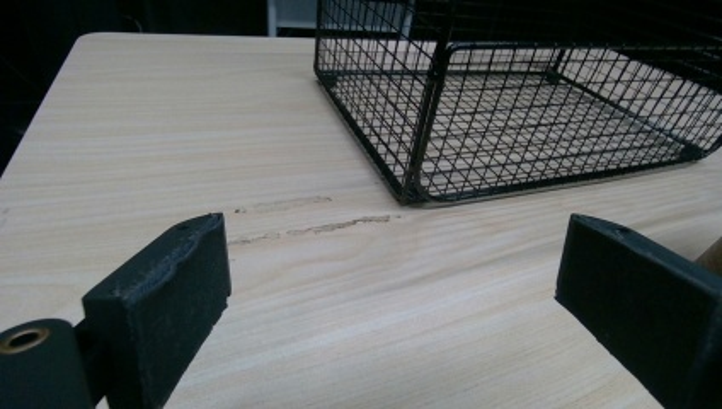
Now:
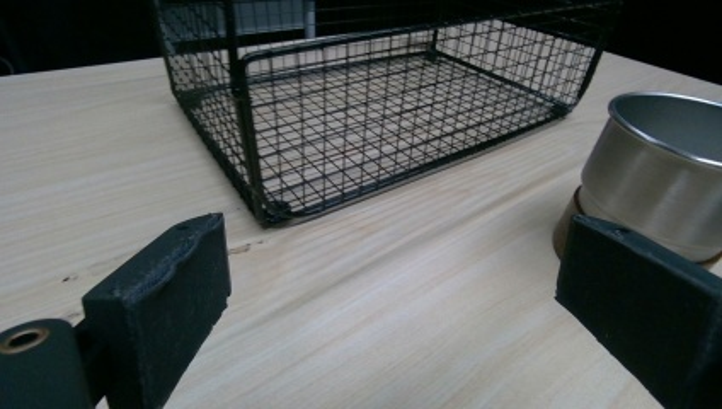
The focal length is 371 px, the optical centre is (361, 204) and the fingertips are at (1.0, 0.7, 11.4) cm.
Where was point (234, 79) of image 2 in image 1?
[436, 64]
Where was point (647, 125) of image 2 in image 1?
out of view
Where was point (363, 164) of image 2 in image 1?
[493, 166]
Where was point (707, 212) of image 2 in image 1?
out of view
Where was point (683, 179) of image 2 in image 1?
out of view
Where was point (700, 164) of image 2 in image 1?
out of view
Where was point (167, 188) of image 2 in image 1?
[313, 152]
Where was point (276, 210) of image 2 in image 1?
[422, 190]
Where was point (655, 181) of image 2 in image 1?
out of view
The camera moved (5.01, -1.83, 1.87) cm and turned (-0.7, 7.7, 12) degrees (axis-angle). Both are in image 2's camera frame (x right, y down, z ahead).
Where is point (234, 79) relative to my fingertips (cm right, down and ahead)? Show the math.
In image 1: (436, 64)
Lens distortion: small
With the camera's turn undone = (436, 64) rotated by (0.7, -7.7, -12) degrees = (355, 53)
Shift in x = 355 − 234 = 121 px
Pixels from centre = 355 − 361 = -6 px
Depth = (focal length × move right − pixels from centre × move ahead) / shift = (371 × 5.01 − (-6) × 1.87) / 121 = (1858.71 − (-11.22)) / 121 = 1869.93 / 121 = 15.5 cm
Right of the camera = (x − centre x) × depth / focal length = (234 − 361) × 15.5 / 371 = -5.3 cm
Down from the camera = (y − centre y) × depth / focal length = (79 − 204) × 15.5 / 371 = -5.2 cm
From the fingertips = (right, down, depth) − fingertips = (-5.3, -5.2, 15.5) − (1.0, 0.7, 11.4) = (-6.3, -5.9, 4.1) cm
Between the fingers? no
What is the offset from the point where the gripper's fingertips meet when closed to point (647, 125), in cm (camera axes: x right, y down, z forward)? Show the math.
In image 1: out of view, so can't triangulate
Estimated depth ≈ 19.8 cm
Right of the camera ≈ 15.5 cm
Down from the camera ≈ -4.3 cm
From the fingertips = (right, down, depth) − fingertips = (15.5, -4.3, 19.8) − (1.0, 0.7, 11.4) = (14.5, -5.0, 8.4) cm
Between the fingers? no
